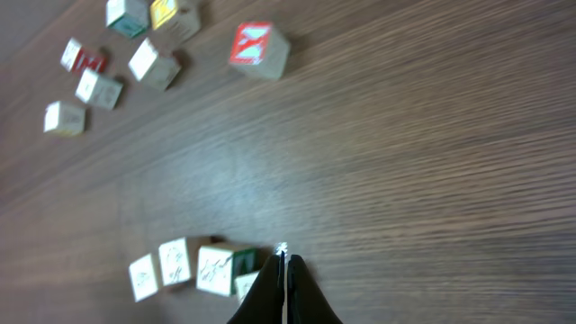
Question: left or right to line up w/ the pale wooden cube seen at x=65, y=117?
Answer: left

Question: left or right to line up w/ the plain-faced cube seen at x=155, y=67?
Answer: left

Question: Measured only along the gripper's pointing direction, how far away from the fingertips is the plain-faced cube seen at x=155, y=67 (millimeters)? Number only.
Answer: 210

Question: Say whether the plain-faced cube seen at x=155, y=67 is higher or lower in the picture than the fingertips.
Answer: higher

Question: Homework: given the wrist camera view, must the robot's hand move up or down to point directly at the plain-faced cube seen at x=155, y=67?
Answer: up

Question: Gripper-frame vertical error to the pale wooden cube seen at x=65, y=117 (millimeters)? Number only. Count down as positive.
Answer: 23

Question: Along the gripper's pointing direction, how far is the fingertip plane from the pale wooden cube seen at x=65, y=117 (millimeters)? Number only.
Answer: 259

